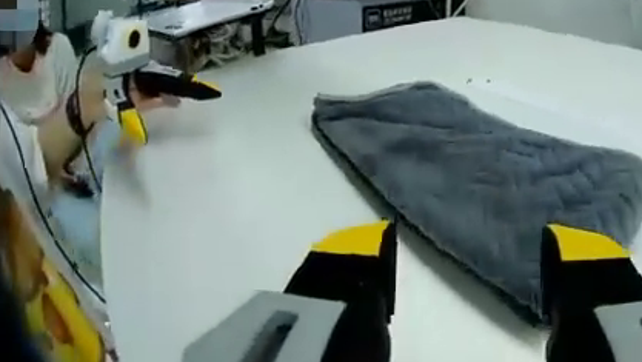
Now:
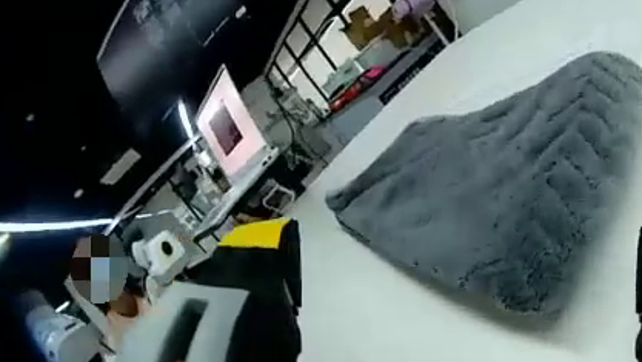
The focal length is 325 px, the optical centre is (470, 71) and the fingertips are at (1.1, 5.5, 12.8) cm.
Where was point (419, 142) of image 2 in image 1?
[437, 110]
